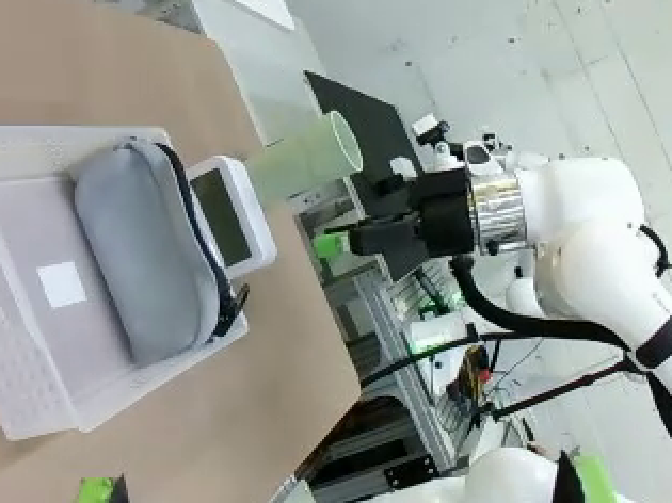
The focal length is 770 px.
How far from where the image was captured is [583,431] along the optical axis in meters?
2.99

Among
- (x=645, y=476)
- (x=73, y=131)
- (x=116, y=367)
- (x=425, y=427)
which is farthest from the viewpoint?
(x=645, y=476)

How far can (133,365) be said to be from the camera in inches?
25.59

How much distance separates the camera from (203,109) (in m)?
1.02

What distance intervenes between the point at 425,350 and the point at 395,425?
1.123 feet

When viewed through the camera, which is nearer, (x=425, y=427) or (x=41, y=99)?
(x=41, y=99)

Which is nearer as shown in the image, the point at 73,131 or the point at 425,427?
the point at 73,131

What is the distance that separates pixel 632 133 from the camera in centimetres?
285.7

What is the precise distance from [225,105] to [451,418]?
115.1 cm

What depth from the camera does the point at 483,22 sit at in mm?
3013

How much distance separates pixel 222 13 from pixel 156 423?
35.70 inches

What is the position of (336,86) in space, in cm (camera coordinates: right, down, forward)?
(0.3, -44.3, 204.9)

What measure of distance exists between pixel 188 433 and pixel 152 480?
0.265 feet

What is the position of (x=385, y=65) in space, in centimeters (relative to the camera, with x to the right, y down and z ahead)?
(20.8, -77.1, 314.3)

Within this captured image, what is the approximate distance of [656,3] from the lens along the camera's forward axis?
280.3 cm

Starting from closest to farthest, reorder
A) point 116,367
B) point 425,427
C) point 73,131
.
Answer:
point 73,131 < point 116,367 < point 425,427

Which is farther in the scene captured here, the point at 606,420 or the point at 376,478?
the point at 606,420

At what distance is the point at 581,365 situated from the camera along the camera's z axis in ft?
9.35

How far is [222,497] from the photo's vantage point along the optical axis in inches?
27.72

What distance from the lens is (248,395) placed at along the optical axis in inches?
32.61

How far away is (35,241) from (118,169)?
0.10 meters

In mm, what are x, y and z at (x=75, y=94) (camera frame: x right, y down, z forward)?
(-259, -157, 733)

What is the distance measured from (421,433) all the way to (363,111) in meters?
0.94
